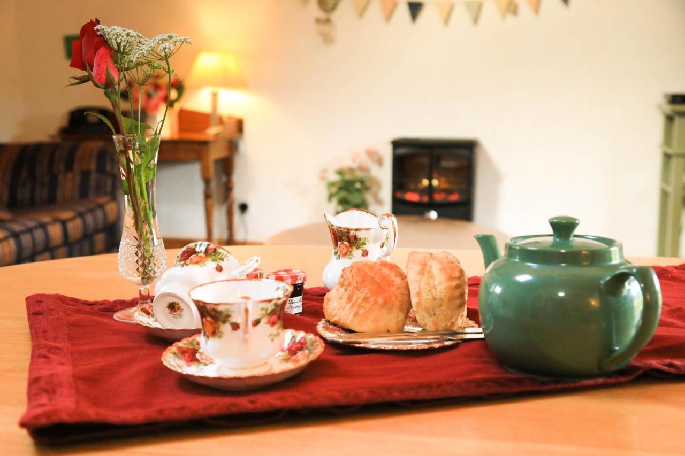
[INFO] depth of the floral saucer at [246, 377]: 100.2 centimetres
[INFO] spatial distance the metal knife at [408, 338] to the floral saucer at [246, 377]: 19.4 centimetres
[INFO] distance from the teapot lid at [564, 246] to the green ceramic teapot at [565, 302]: 5.9 centimetres
[INFO] farther object (the crystal vase at [139, 216] | point [549, 364]): the crystal vase at [139, 216]
[INFO] estimated depth of the teapot lid at [564, 246]: 103.1 centimetres
